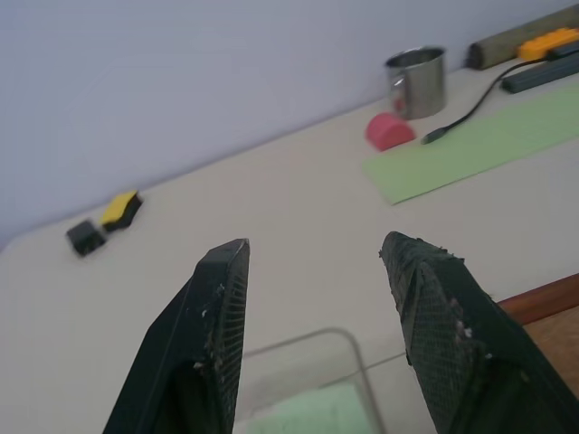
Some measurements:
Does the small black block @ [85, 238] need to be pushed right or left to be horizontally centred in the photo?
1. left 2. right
2
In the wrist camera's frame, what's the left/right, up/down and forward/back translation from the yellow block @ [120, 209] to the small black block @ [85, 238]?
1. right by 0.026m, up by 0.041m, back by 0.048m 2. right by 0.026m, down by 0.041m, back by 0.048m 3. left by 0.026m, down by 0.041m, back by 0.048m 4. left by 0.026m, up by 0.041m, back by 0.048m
3
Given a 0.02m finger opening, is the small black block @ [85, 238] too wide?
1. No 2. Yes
2
